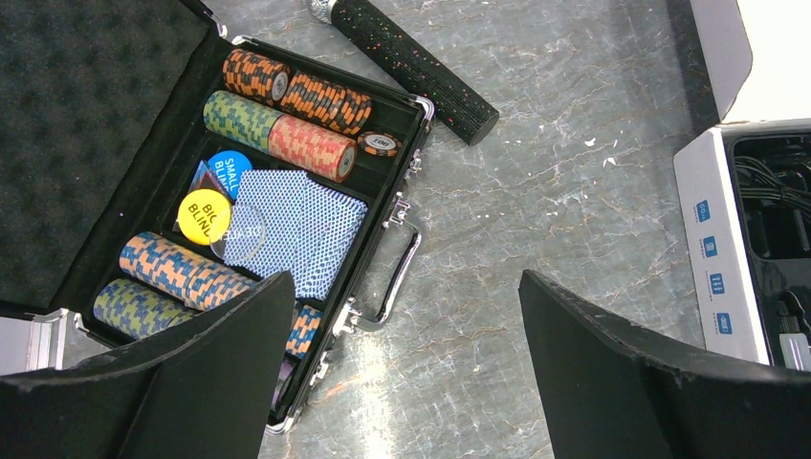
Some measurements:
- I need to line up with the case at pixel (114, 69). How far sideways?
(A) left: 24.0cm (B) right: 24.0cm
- A
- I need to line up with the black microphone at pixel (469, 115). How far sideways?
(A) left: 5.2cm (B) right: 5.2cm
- B
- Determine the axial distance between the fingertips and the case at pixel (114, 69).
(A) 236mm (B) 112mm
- A
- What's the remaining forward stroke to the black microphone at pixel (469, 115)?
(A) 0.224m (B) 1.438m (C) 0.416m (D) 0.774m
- A
